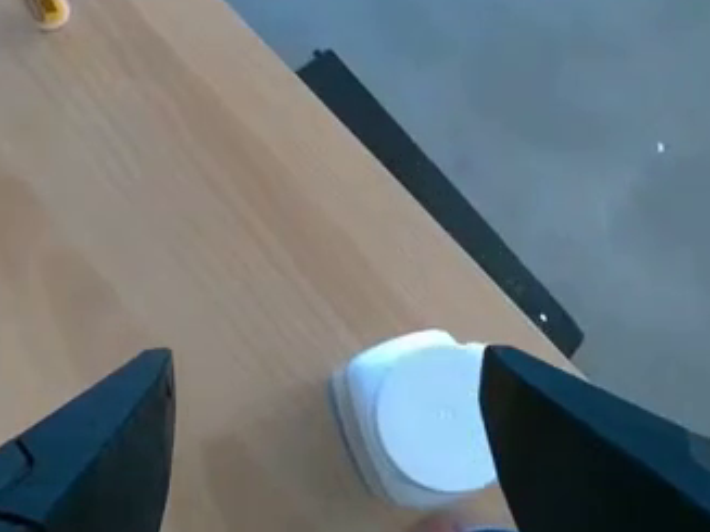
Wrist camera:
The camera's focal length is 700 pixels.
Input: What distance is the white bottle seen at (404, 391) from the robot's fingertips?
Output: ~8.2 centimetres
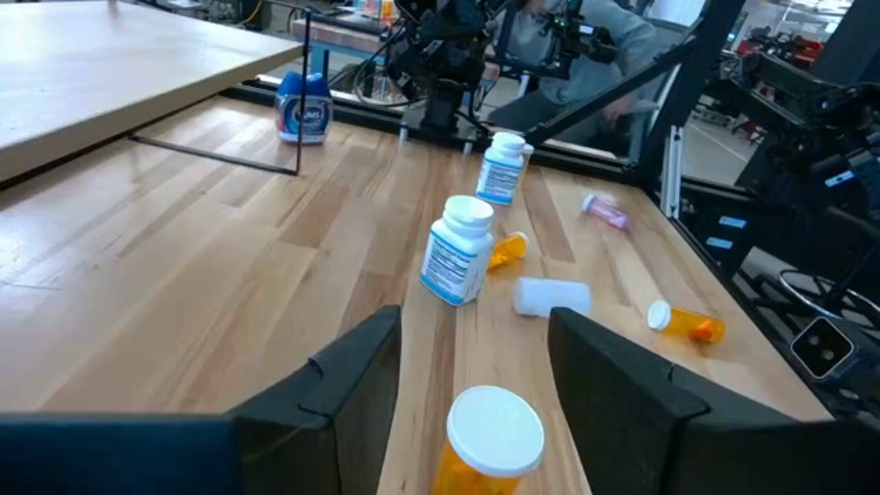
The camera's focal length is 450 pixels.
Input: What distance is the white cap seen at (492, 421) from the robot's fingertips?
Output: ~11.3 centimetres
